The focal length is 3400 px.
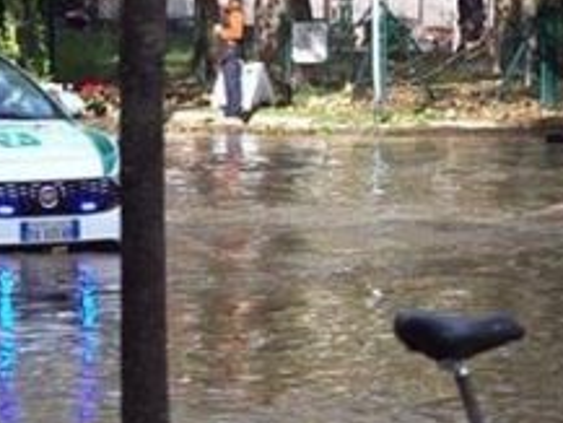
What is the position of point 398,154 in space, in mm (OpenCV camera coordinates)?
(1171, -573, 34164)

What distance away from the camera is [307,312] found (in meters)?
17.4

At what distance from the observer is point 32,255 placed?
20.3 metres

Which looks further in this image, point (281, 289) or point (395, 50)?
point (395, 50)

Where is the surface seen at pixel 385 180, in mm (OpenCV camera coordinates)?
(899, -270, 29523)

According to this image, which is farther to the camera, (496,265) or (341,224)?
(341,224)

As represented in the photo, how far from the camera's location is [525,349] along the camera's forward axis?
50.8ft

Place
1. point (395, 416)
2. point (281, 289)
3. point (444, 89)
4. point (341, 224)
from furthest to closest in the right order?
1. point (444, 89)
2. point (341, 224)
3. point (281, 289)
4. point (395, 416)

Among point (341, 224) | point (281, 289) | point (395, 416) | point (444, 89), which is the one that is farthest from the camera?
point (444, 89)

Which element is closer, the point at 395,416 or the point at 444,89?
the point at 395,416

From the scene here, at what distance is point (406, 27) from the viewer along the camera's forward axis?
57.7 meters

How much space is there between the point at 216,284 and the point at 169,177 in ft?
34.6

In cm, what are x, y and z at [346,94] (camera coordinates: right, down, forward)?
(84, -152, 4425)

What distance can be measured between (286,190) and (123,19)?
1929 cm

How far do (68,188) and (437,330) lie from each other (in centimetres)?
1316

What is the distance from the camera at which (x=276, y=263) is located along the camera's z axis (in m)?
20.5

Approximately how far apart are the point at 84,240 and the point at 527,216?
518cm

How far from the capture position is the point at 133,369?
859cm

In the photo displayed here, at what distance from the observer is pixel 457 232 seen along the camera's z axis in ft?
75.1

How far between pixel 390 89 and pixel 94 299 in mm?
27749

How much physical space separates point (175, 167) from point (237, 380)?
1754cm

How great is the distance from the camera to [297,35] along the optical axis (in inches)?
1758

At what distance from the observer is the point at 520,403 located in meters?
13.5
